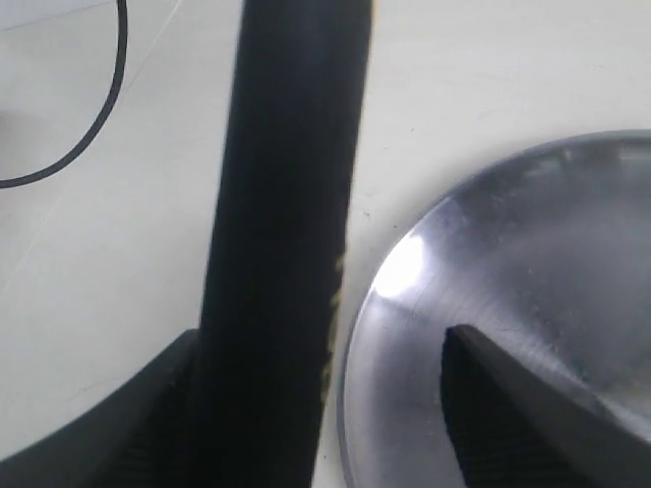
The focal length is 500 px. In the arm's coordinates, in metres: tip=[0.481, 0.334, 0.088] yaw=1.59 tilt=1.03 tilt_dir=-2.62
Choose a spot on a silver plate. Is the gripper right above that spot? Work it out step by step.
Silver plate: at (532, 254)
Going straight down, the gripper lands at: (504, 421)
Gap right in the image ≈ 0.024 m
Gap up in the image ≈ 0.065 m
Image right, in the arm's axes = (cos(yaw), sin(yaw)) = (cos(1.59), sin(1.59)) = (-0.019, 1.000)
Image up, in the arm's axes = (-sin(yaw), cos(yaw)) = (-1.000, -0.019)
Move = gap right × image right + gap up × image up = 0.024 × (-0.019, 1.000) + 0.065 × (-1.000, -0.019) = (-0.065, 0.023) m
Target = tip + move = (0.481, 0.334) + (-0.065, 0.023) = (0.416, 0.357) m
Length of the move = √((-0.065)² + 0.023²) = 0.069 m
Lined up (within 0.02 m)? 0.069 ≥ 0.02, so no
